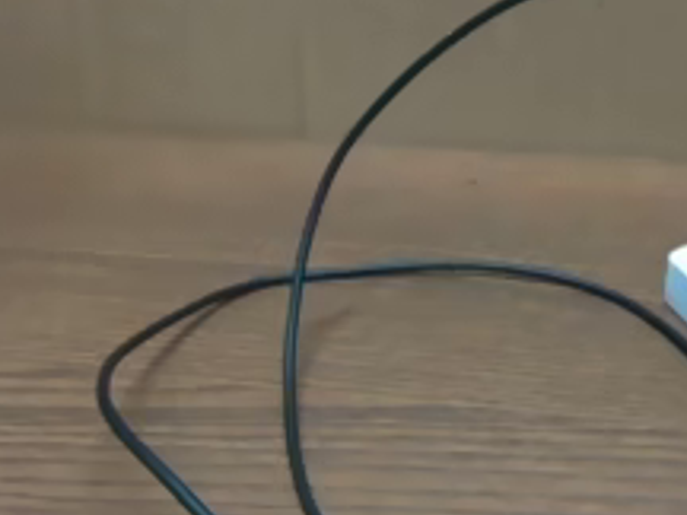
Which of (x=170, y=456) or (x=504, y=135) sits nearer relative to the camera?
(x=170, y=456)

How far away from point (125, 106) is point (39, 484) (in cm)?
34.1

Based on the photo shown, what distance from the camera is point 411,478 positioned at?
37.7 centimetres

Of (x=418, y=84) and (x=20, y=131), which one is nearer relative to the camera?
(x=418, y=84)

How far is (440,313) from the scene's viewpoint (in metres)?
0.472

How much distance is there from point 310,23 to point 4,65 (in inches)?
8.13

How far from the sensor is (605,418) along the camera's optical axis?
0.400 meters

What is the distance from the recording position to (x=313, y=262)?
0.518 meters

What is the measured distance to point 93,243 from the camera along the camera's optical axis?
0.544m

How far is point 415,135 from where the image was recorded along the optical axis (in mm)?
638

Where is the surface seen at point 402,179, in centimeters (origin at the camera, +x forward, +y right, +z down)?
(59.7, 3.5, -4.5)

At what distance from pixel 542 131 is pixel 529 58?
1.84 inches

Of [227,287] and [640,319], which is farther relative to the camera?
[227,287]

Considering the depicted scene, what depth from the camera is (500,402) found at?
413mm

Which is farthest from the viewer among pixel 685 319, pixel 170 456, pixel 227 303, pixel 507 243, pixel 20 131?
pixel 20 131

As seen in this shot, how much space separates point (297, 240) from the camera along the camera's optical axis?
21.22 inches

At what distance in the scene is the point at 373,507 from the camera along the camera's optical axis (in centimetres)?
36.5

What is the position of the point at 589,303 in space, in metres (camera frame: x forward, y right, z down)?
(0.472, 0.115, 0.021)

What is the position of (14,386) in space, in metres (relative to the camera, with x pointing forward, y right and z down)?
(0.438, -0.133, 0.052)

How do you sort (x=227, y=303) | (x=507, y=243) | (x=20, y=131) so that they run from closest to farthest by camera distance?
1. (x=227, y=303)
2. (x=507, y=243)
3. (x=20, y=131)

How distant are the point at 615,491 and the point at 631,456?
21 millimetres

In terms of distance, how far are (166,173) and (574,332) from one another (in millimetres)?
275

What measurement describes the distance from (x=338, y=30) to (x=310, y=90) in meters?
0.043
